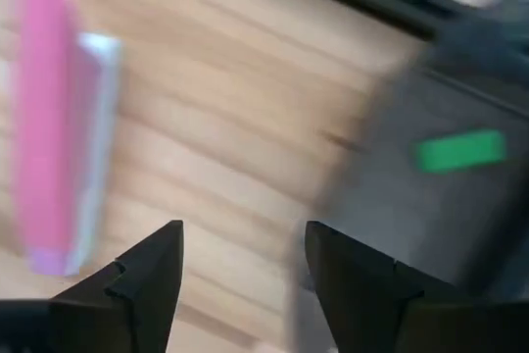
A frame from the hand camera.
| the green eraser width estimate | 0.024 meters |
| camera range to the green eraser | 0.207 meters |
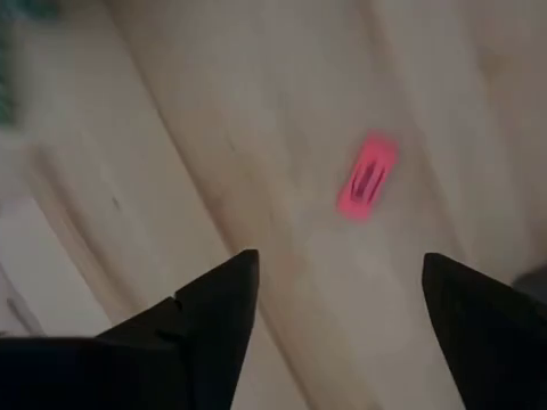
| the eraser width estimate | 0.022 meters |
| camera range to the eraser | 0.233 meters |
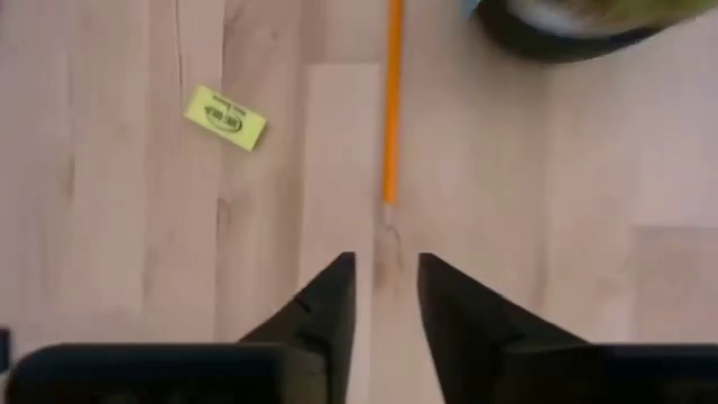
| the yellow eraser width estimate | 0.020 meters |
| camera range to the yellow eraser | 0.208 meters |
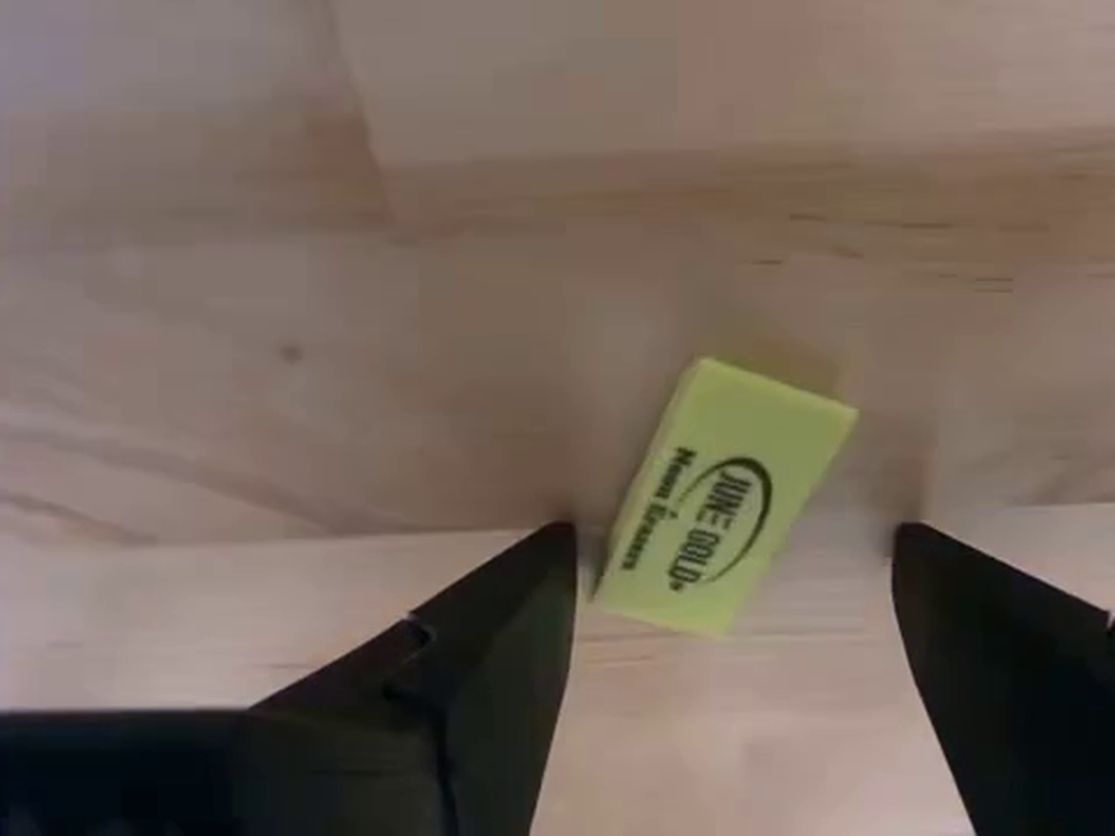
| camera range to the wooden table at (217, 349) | 0.092 meters |
